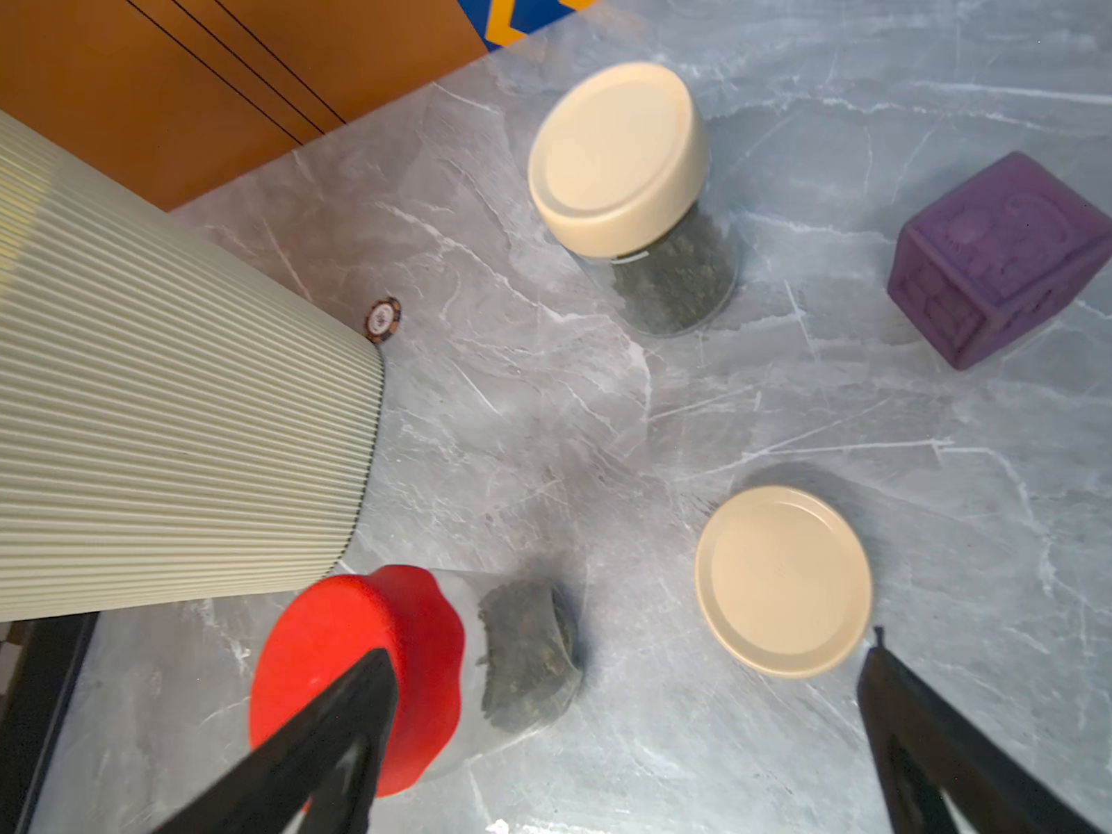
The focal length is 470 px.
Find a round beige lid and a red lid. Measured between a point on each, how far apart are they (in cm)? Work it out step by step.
Round beige lid: pixel (620, 154), depth: about 20.4 cm
Red lid: pixel (388, 609), depth: about 15.7 cm
Difference in the image plane: about 18.3 cm
Depth difference = 20.4 - 15.7 = 4.7 cm
Distance = sqrt(difference in the image plane^2 + depth difference^2) = sqrt(18.3^2 + 4.7^2) = 18.9 cm
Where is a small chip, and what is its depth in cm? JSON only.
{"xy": [383, 317], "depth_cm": 40.7}
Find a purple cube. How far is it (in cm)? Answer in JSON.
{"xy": [999, 253], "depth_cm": 19.3}
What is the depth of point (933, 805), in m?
0.080
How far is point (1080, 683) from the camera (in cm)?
18.8
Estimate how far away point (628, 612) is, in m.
0.262
